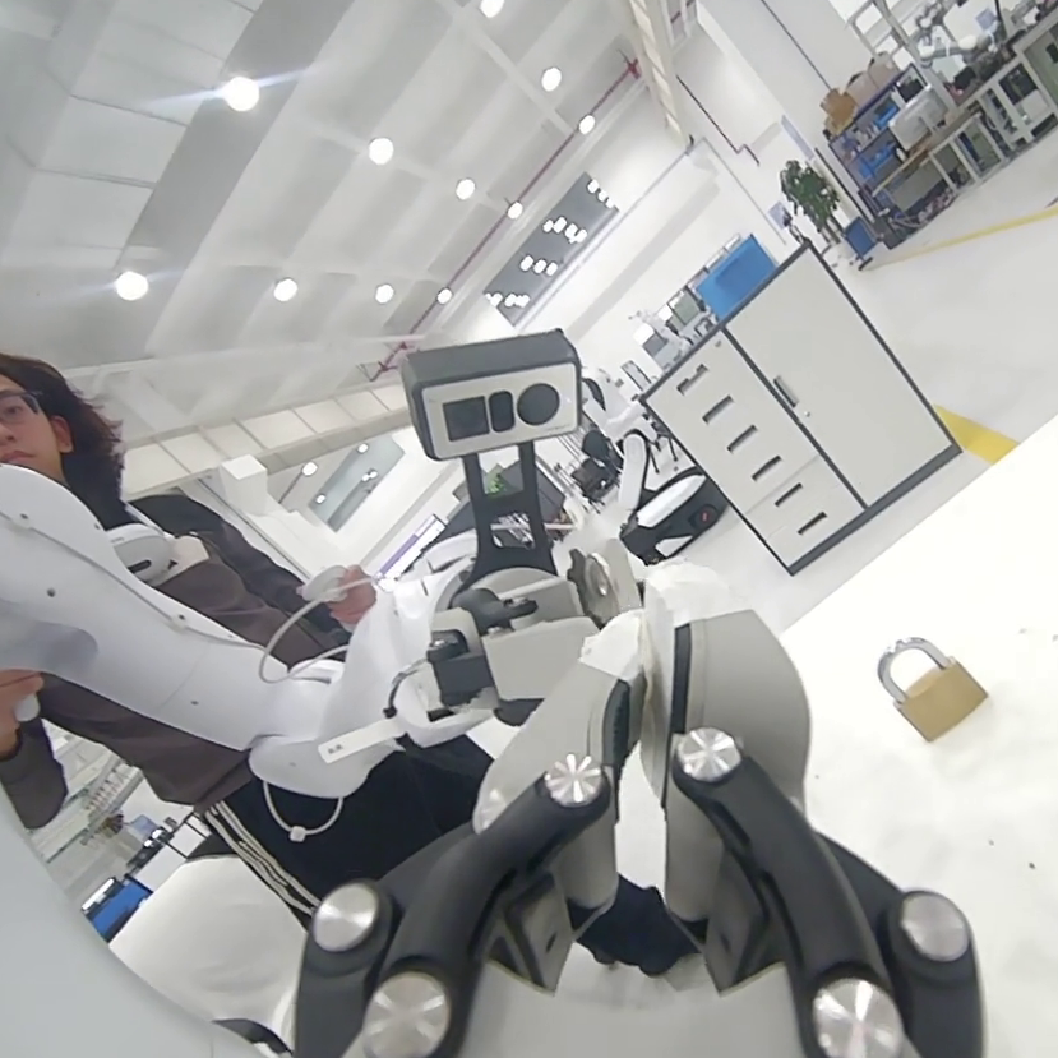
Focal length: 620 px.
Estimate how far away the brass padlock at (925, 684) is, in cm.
35.3
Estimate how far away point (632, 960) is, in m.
1.296
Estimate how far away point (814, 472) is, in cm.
200.5
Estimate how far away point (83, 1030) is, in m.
0.291
